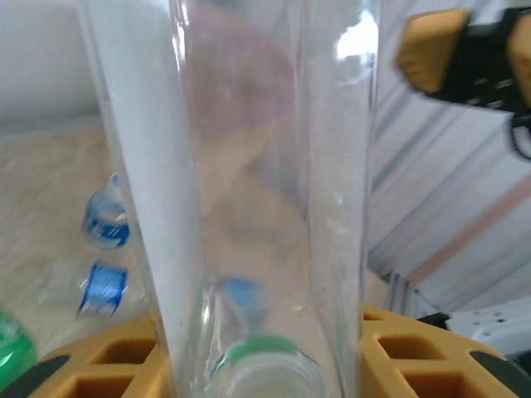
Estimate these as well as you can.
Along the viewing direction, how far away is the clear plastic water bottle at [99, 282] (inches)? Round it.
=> 15
